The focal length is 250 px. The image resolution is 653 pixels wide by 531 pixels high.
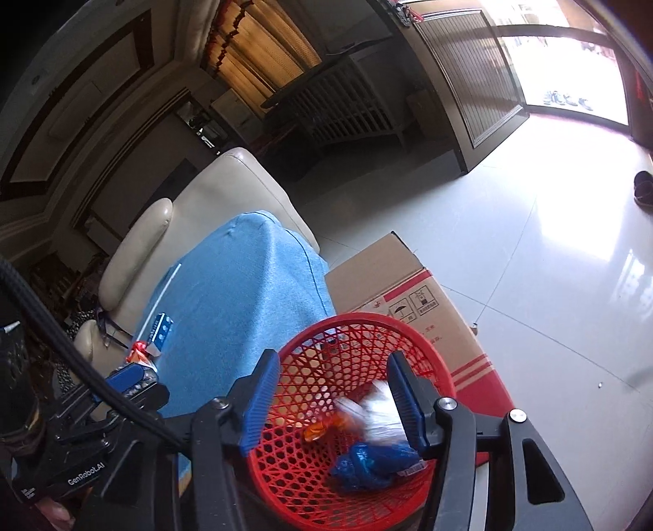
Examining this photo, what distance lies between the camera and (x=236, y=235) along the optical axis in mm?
555

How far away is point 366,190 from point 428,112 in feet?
2.427

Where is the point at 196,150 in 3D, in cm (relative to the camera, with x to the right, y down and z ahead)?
(-248.0, -255.5, 365.5)

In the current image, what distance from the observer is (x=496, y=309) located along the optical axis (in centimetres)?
68.3

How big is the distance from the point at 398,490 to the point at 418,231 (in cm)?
107.6

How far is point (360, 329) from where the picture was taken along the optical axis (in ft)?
0.926

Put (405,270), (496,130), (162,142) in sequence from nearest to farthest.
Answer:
(405,270), (496,130), (162,142)

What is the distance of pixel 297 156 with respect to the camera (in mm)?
2410

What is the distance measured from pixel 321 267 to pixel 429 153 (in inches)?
56.91

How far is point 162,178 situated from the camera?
3517 mm

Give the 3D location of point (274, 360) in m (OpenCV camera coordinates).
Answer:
(-0.027, 0.034, 0.113)

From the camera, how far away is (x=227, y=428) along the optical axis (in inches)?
2.74

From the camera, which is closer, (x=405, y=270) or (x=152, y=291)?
(x=405, y=270)

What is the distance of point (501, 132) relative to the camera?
104.3 cm

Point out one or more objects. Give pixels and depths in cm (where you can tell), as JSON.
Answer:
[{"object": "cardboard box", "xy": [392, 278], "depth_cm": 45.4}, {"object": "red mesh basket", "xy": [367, 327]}]

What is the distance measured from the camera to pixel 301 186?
7.700 feet

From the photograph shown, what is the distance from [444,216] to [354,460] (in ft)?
3.597

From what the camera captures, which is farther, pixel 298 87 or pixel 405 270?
pixel 298 87
